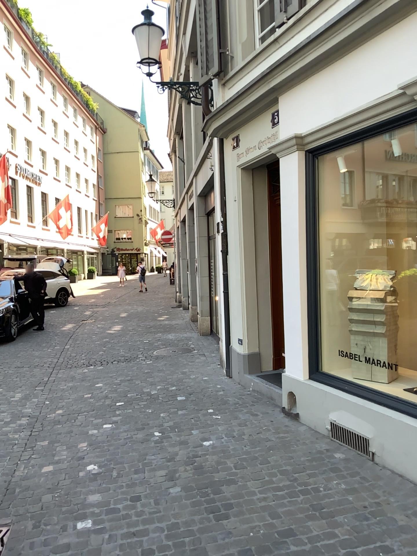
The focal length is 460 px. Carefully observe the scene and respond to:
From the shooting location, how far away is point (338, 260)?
14.2 ft

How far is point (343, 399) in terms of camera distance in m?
3.87

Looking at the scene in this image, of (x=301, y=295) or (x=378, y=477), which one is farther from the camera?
(x=301, y=295)

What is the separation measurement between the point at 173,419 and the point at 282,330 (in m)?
1.45

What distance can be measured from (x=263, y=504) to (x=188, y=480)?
627mm

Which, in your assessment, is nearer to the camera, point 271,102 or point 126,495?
point 126,495

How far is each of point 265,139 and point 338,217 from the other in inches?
47.8

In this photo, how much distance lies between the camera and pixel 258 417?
4.61m

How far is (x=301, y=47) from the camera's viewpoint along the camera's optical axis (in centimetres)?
393

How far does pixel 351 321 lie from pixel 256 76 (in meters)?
2.55

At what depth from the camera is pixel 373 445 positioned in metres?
3.54

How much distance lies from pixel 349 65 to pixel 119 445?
3731mm

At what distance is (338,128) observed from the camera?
3.80 meters

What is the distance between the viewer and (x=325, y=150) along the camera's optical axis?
4367 millimetres

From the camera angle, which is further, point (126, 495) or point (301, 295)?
point (301, 295)

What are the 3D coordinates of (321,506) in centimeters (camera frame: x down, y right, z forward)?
(146, 71, 295)

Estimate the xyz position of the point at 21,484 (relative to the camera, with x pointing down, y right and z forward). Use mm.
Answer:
(1569, -1416, 3488)

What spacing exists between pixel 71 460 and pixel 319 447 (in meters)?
2.06

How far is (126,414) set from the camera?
16.1 feet

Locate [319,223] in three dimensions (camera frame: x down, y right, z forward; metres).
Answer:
(-0.51, 1.06, 4.46)

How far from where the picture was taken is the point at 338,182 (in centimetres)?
442
